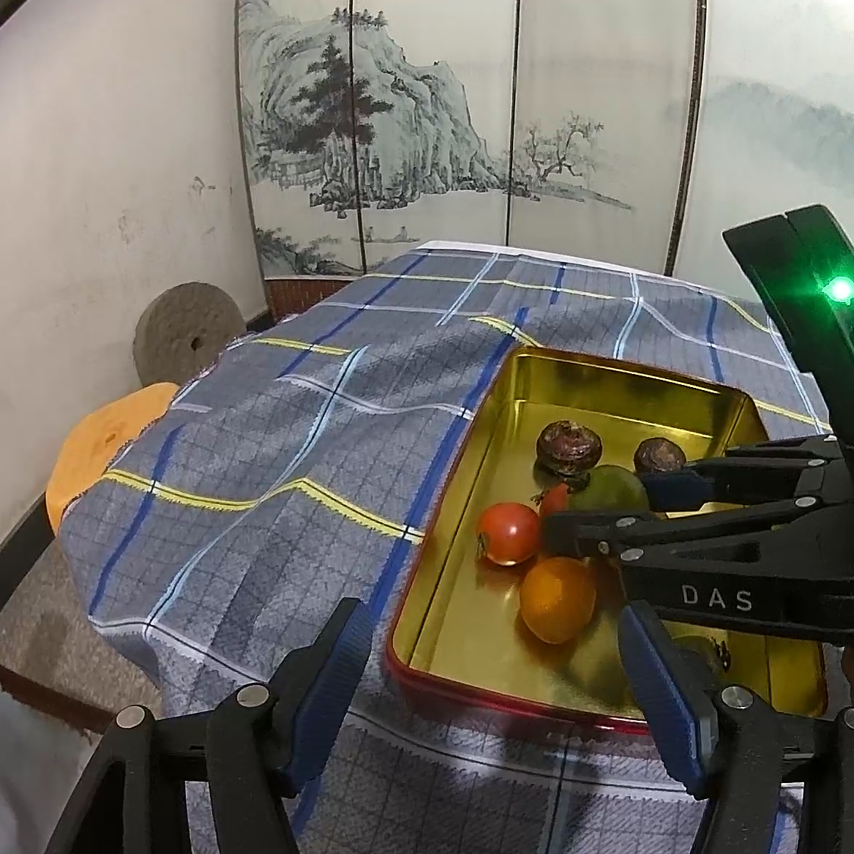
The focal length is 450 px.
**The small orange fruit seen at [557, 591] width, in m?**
roughly 0.034 metres

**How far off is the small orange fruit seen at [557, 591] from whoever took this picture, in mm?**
186 millimetres.

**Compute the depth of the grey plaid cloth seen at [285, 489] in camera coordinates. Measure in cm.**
It's 23.4 centimetres away.

